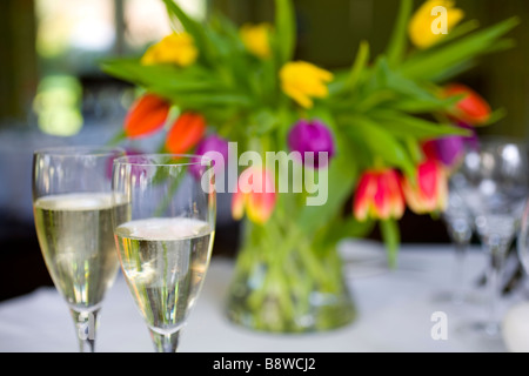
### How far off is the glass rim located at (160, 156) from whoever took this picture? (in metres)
0.713 metres

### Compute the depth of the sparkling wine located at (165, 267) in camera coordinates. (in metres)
0.684 metres

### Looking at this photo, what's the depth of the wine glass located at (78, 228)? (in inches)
29.3 inches

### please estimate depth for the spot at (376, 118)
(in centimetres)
90.0 centimetres

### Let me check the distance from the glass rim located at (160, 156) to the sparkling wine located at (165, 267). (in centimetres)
7.9 centimetres

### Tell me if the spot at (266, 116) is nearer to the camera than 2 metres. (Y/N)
Y

